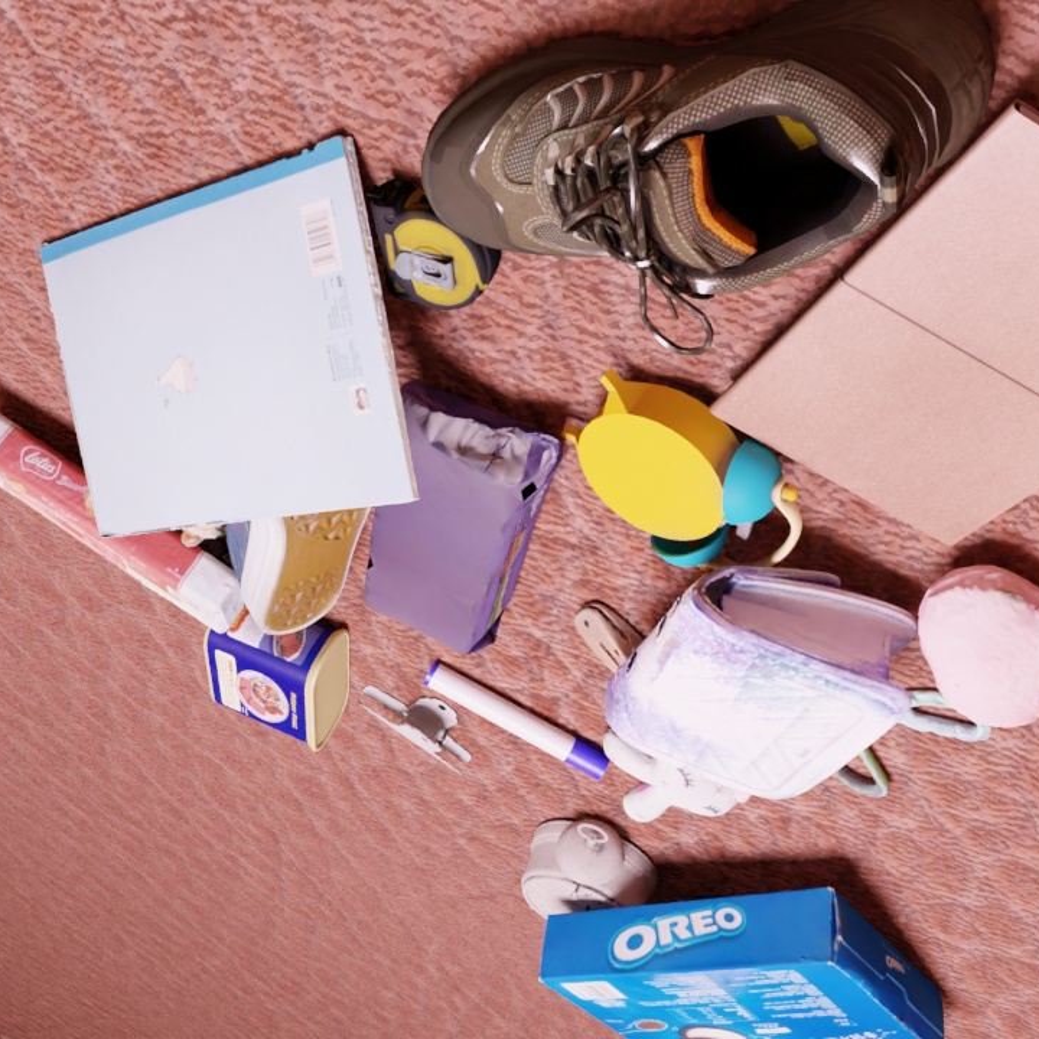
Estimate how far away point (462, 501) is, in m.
0.748
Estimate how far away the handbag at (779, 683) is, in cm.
73.2
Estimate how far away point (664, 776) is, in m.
0.870
